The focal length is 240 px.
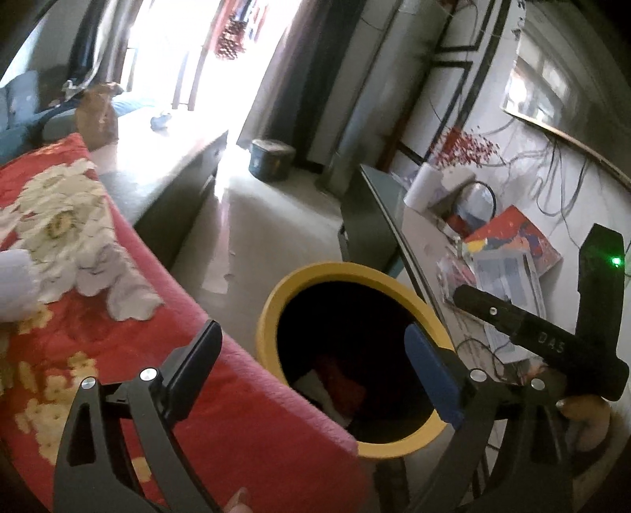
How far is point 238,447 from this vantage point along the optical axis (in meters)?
0.098

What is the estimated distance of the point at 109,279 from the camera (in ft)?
0.447

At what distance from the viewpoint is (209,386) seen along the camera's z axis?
4.72 inches

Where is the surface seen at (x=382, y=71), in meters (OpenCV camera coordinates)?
(0.451, -1.243, 1.203)

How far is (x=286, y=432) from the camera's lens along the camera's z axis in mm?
114

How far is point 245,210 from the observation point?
4.291 feet

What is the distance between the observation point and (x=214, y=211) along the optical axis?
3.992 ft

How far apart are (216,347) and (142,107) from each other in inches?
70.45

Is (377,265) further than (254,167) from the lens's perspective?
No

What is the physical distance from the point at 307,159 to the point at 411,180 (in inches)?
42.23

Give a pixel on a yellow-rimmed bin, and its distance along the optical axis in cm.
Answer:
(272,300), 25.7 cm

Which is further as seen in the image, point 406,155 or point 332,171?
point 332,171

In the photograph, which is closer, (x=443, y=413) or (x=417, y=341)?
(x=443, y=413)

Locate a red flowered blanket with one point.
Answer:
[91,300]

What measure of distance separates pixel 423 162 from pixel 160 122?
57.41 inches

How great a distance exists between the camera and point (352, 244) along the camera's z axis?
1.077 m

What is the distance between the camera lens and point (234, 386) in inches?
4.97

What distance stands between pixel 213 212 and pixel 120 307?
46.38 inches

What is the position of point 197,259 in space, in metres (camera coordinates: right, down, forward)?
(-0.489, 0.003, 0.936)
